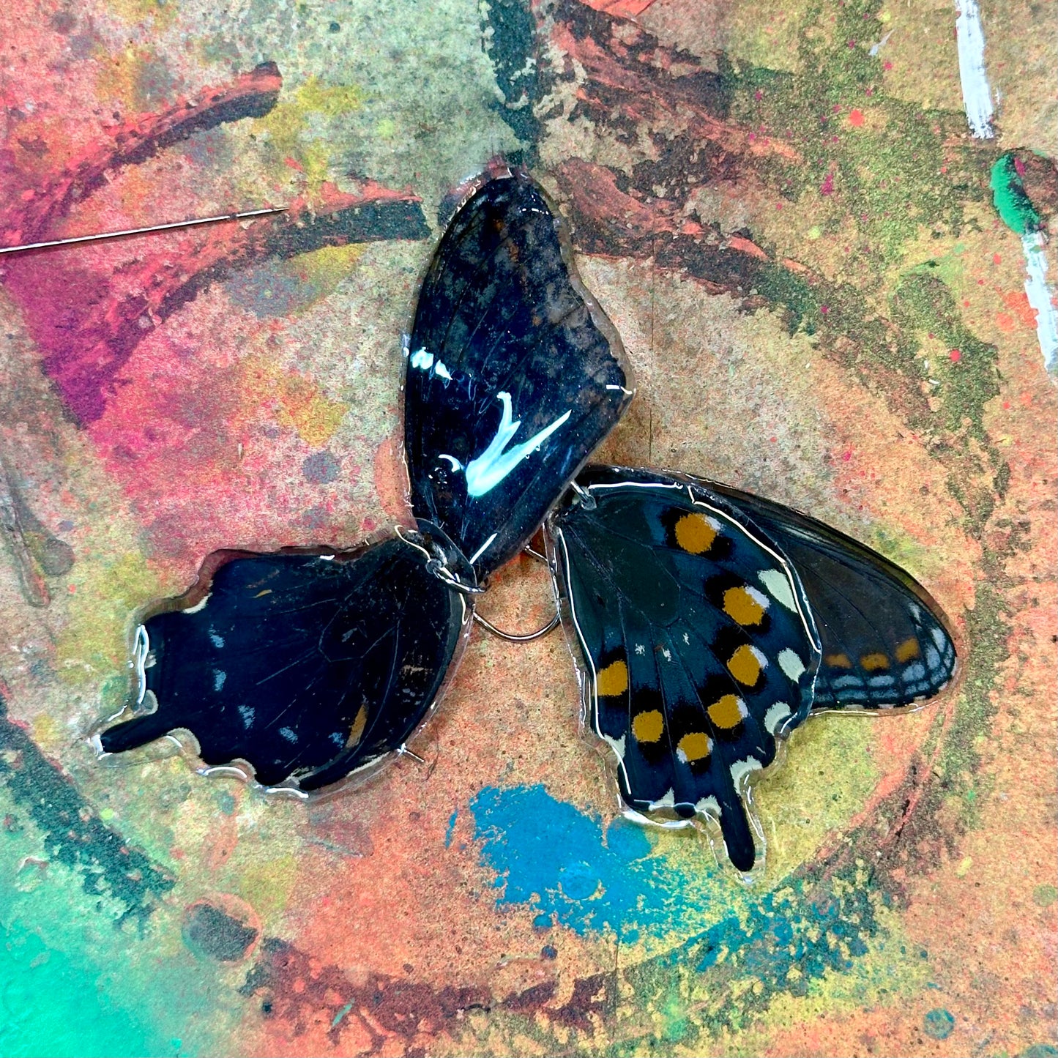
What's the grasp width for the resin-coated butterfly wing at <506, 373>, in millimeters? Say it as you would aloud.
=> twenty-three millimetres
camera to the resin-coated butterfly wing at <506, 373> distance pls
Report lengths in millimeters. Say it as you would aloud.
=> seventy-five millimetres
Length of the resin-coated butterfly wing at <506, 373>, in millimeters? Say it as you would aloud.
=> forty-three millimetres
